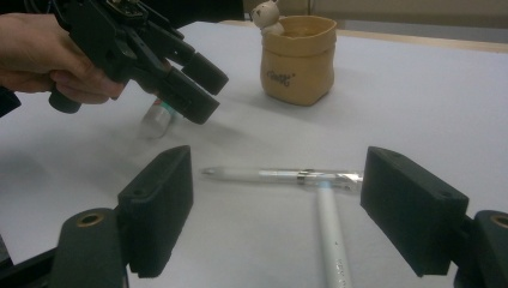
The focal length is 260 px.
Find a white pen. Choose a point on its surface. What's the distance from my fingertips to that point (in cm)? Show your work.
Where the fingertips would meet: at (274, 159), depth: about 11.2 cm
White pen: at (331, 231), depth: about 16.1 cm
Ahead = object depth - fingertip depth = 16.1 - 11.2 = 4.9 cm
Right of the fingertips: about 3.9 cm
Down from the fingertips: about 4.7 cm
Distance = sqrt(ahead^2 + right^2 + down^2) = sqrt(4.9^2 + 3.9^2 + 4.7^2) = 7.8 cm
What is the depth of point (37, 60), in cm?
20.1
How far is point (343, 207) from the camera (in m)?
0.186
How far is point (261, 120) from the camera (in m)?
0.283
